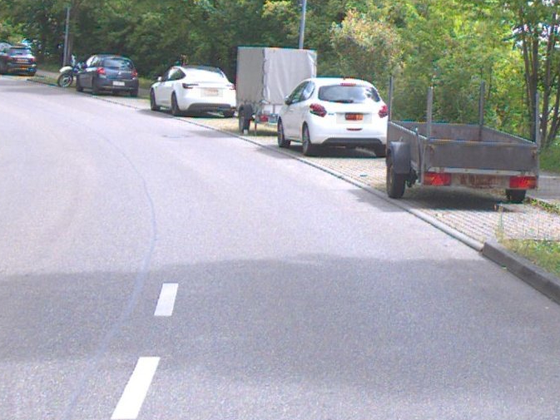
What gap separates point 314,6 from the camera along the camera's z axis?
45.4 metres

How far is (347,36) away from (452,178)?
75.0 ft

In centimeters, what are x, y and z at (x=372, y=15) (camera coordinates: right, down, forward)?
(286, -577, 4153)

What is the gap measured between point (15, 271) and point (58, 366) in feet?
12.9

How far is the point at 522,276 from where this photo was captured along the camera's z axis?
11.2m

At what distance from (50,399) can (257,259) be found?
17.9 feet

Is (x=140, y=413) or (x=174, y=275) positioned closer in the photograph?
(x=140, y=413)

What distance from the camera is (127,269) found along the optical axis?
462 inches

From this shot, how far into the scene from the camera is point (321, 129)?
25944 mm

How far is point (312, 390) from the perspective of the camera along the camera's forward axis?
7.09 meters

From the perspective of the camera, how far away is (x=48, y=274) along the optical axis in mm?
11368

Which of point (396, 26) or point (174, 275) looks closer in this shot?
point (174, 275)

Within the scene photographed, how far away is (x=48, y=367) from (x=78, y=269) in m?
3.94

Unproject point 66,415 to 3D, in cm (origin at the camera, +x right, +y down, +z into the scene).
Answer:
(-101, 93, 667)

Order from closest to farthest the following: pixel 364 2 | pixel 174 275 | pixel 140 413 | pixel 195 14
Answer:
1. pixel 140 413
2. pixel 174 275
3. pixel 364 2
4. pixel 195 14

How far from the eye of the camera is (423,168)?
16912 millimetres

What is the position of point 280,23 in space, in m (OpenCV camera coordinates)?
(0.03, -6.32, 47.79)

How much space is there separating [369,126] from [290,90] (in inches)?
260

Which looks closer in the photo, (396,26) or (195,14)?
(396,26)

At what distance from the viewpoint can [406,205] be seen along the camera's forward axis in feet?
56.5

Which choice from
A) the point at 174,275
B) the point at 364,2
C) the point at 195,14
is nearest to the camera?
the point at 174,275

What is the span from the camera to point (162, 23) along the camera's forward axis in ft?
214

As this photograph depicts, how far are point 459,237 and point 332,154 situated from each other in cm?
1325
